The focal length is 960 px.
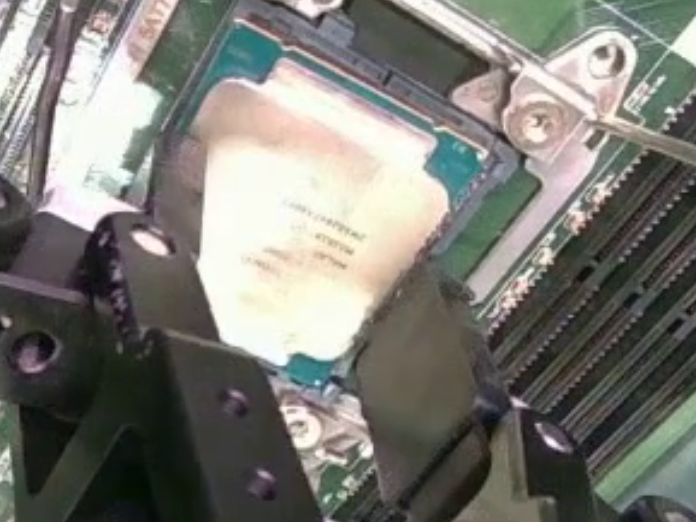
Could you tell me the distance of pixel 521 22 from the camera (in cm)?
15.1

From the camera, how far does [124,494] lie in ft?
0.290

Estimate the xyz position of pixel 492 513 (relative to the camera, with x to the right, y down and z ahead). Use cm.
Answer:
(1.6, 2.9, 11.1)

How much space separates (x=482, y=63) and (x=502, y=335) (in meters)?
0.051

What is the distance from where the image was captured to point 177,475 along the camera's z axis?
0.075 metres

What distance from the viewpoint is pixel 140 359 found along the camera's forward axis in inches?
3.50

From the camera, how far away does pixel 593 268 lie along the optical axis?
168 mm

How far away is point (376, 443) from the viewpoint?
14.8cm

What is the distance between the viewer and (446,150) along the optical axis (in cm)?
15.4

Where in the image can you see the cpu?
(311, 200)

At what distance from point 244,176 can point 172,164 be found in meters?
0.017

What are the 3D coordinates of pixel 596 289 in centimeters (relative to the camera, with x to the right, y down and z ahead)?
(4.3, 0.5, 17.4)

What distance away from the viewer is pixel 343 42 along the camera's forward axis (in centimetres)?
14.7

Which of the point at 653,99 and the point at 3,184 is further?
the point at 653,99

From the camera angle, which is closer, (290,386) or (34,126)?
(34,126)

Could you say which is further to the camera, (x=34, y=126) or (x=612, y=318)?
(x=612, y=318)

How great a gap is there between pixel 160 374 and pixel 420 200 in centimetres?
7.9

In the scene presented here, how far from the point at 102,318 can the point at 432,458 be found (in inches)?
2.11
